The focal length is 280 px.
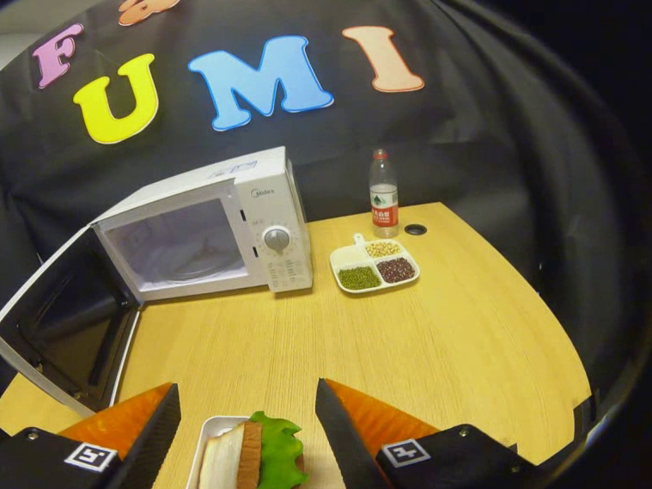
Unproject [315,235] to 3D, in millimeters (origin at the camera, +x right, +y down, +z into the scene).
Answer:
(-25, -27, 694)

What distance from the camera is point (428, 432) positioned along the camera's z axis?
8.4 cm

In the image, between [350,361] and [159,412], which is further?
[350,361]

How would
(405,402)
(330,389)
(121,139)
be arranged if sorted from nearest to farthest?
(330,389) < (405,402) < (121,139)

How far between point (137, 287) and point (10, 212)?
868 mm

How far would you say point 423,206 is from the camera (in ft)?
2.540

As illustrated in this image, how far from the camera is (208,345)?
15.00 inches

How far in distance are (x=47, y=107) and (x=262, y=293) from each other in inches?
38.51

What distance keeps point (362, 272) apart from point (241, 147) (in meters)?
0.469

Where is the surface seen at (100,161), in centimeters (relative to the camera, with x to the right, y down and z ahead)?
(-63.9, -31.3, 58.9)

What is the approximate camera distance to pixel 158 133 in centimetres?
60.0

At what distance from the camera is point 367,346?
36.1 centimetres

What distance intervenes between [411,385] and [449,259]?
1.038ft

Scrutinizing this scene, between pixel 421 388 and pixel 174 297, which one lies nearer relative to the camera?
pixel 421 388

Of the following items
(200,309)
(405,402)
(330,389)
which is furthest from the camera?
(200,309)

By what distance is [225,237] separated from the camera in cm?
50.7

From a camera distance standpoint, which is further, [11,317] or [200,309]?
[200,309]

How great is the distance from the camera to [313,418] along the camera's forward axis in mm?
262

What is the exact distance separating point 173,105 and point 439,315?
802 millimetres

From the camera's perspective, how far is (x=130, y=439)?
5.8 cm

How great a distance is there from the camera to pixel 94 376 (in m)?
0.235

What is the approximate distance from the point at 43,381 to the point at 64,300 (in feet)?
0.468

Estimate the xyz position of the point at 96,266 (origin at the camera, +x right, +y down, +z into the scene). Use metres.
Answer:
(-0.383, 0.034, 0.349)
